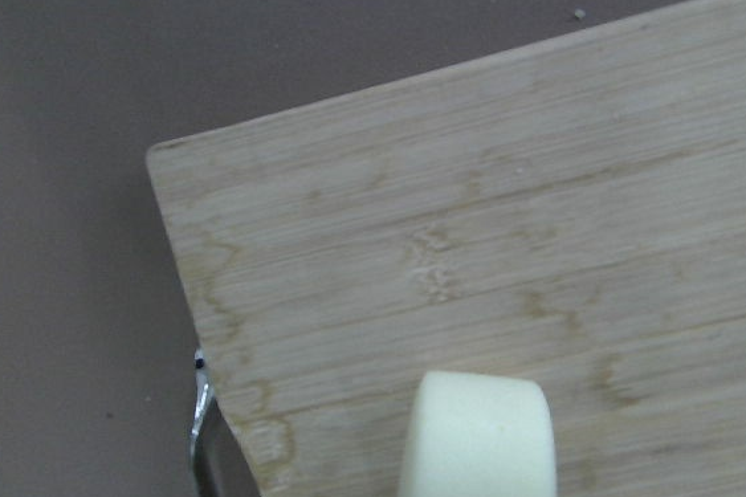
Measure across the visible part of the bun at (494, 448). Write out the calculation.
Real size ≈ 3.5 cm
Endpoints: (404, 448), (555, 448)
Apparent size = 555 - 404 = 151 px
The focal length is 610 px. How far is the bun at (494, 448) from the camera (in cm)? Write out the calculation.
Distance from the camera = focal length · real size / apparent size = 610 · 3.5 / 151 = 14.1 cm
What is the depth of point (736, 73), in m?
0.156
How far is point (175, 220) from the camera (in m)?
0.172
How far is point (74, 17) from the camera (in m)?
0.187
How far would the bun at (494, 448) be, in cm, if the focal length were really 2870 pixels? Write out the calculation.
Distance from the camera = focal length · real size / apparent size = 2870 · 3.5 / 151 = 66.5 cm
